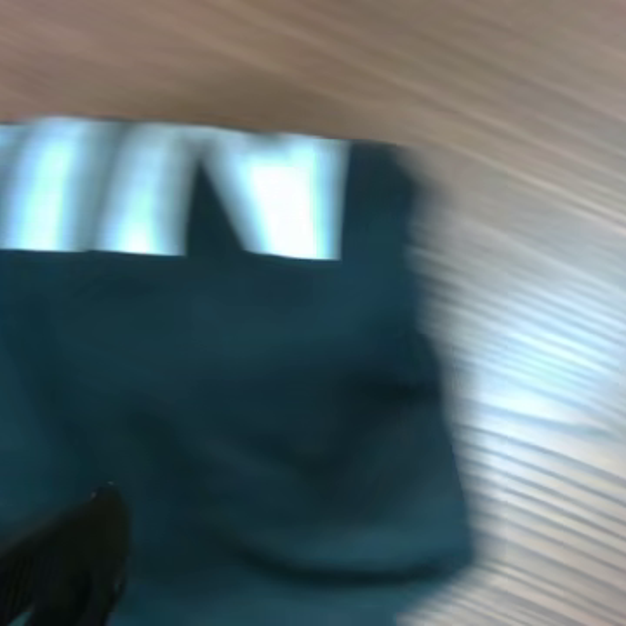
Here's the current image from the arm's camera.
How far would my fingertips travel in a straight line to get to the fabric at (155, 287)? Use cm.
17.3
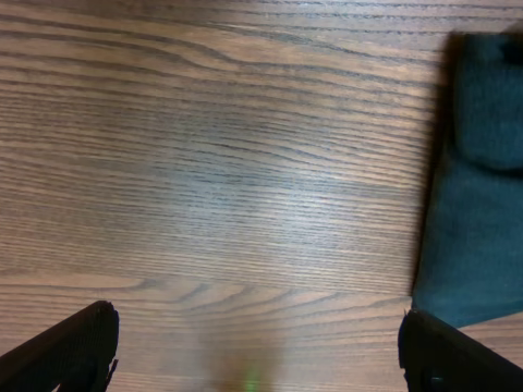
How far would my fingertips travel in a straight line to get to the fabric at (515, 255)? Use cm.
19.3
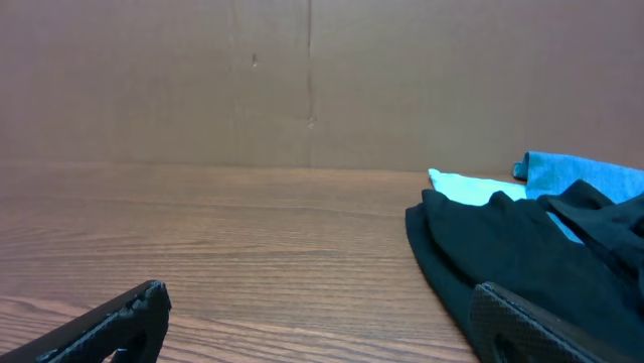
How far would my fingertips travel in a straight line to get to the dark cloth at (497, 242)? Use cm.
34.5
